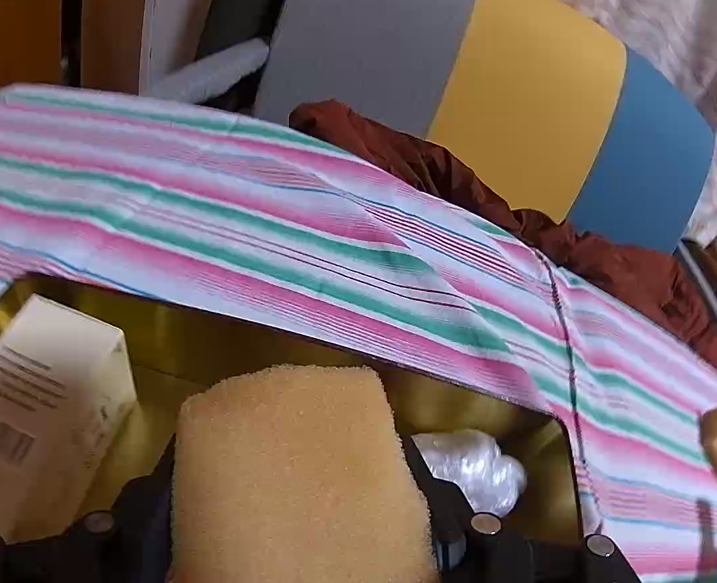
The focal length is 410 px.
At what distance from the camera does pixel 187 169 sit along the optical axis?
31.6 cm

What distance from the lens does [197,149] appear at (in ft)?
1.124

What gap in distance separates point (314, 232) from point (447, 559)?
0.838 ft

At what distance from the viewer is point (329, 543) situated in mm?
71

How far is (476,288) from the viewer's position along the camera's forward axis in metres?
0.313

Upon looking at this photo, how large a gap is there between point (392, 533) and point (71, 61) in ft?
3.719

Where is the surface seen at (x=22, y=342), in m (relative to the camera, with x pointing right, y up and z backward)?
(-0.129, -0.017, -0.119)

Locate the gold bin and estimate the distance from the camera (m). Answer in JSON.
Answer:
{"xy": [548, 468], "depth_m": 0.173}

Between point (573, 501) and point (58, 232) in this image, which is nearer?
point (573, 501)

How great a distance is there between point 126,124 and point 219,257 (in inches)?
9.00

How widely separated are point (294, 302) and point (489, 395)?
0.129m

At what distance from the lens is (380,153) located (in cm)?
46.0

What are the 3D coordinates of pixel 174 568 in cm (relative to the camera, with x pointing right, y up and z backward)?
(-3.7, -5.8, -6.5)

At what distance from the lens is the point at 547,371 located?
0.275 meters

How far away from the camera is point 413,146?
1.660ft

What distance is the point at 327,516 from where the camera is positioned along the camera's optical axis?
7.5 centimetres

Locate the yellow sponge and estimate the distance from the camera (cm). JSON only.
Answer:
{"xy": [293, 495], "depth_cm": 7.8}

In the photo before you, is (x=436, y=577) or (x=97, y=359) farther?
(x=97, y=359)

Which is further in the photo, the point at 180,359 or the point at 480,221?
the point at 480,221
